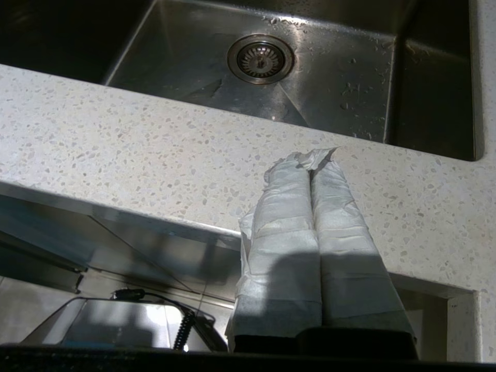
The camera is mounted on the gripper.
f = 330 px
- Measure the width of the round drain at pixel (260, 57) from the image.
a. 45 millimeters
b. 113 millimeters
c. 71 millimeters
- b.
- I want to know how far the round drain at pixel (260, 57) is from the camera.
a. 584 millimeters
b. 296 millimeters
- a.
